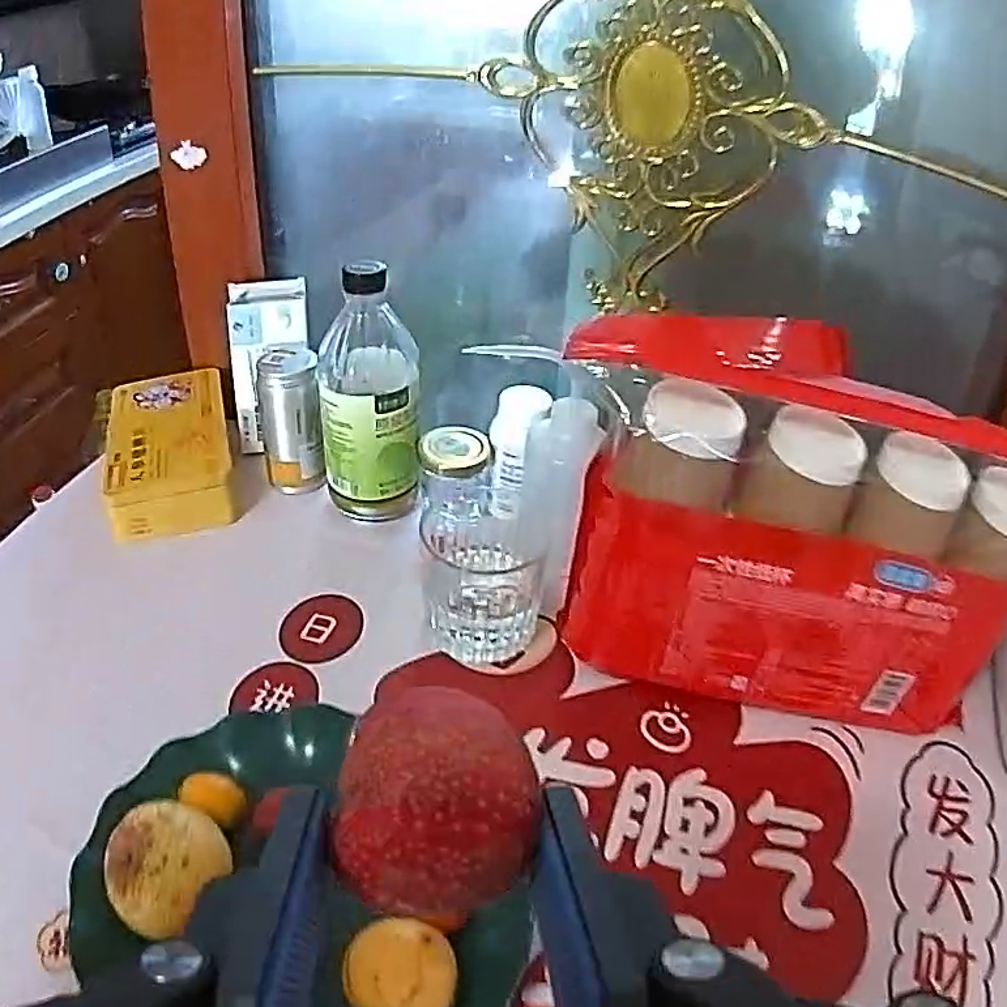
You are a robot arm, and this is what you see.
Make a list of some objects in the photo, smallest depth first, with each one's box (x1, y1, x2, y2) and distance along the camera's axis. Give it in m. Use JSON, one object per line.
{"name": "clear drinking glass", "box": [421, 505, 542, 666], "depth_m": 0.480}
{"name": "green labeled bottle", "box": [317, 263, 419, 520], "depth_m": 0.542}
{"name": "glass jar", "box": [418, 426, 494, 534], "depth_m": 0.574}
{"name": "silver can", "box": [255, 345, 325, 492], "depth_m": 0.581}
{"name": "yellow box", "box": [102, 368, 238, 542], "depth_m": 0.610}
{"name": "white carton", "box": [226, 278, 308, 453], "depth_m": 0.621}

